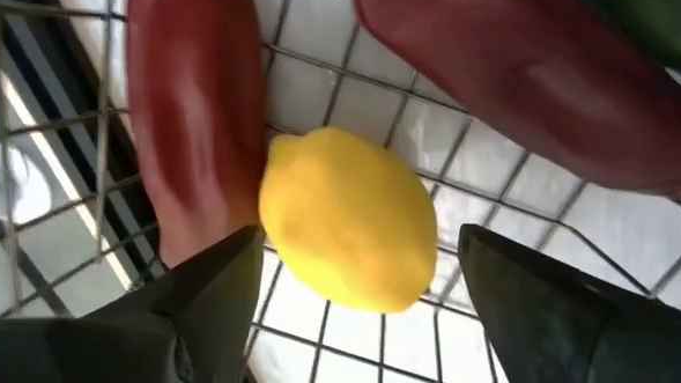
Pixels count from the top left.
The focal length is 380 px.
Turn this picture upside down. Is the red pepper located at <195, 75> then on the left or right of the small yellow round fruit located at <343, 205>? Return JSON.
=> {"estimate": "right"}
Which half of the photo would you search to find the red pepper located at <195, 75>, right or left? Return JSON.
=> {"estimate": "left"}
